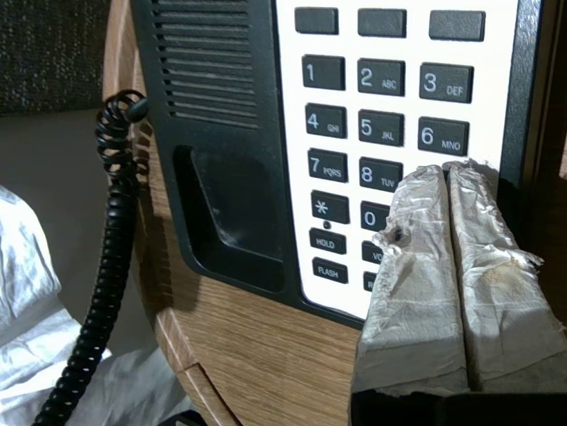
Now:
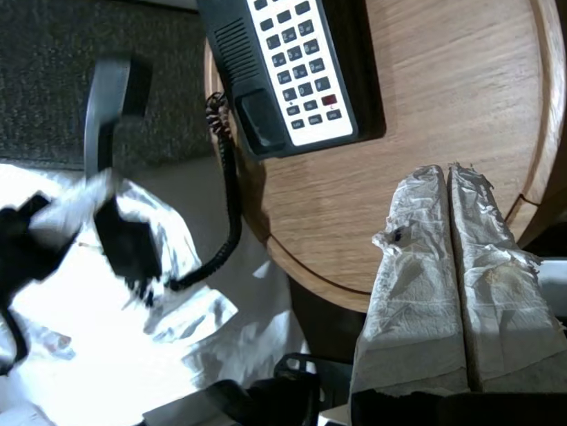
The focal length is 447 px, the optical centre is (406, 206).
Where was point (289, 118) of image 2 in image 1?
[310, 250]
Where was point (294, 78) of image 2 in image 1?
[357, 182]
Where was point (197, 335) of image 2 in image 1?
[31, 386]
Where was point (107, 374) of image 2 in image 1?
out of view
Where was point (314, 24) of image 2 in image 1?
[486, 91]
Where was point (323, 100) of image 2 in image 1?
hidden
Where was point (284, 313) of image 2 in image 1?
hidden
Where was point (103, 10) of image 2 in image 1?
out of view
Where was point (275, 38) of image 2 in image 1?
[335, 67]
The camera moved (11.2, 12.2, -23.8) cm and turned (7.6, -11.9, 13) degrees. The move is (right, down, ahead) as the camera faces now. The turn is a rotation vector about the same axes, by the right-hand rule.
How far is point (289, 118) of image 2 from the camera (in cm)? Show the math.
Match in image 1: (310, 250)
Lens distortion: small
Corrected for the turn = (310, 250) rotated by (-7.6, 11.9, -13) degrees = (422, 319)
Disparity in y = 319 - 118 = 201 px
Pixels from centre = 319 - 206 = 113 px
Depth = (focal length * move down - pixels from centre * move ahead) / disparity = (447 * 12.2 - 113 * (-23.8)) / 201 = (5453.4 - (-2689.4)) / 201 = 8142.8 / 201 = 40.5 cm
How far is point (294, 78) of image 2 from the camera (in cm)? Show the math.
Match in image 1: (357, 182)
Lens distortion: small
Corrected for the turn = (357, 182) rotated by (-7.6, 11.9, -13) degrees = (452, 242)
Disparity in y = 242 - 78 = 164 px
Pixels from centre = 242 - 206 = 36 px
Depth = (focal length * move down - pixels from centre * move ahead) / disparity = (447 * 12.2 - 36 * (-23.8)) / 164 = (5453.4 - (-856.8)) / 164 = 6310.2 / 164 = 38.5 cm
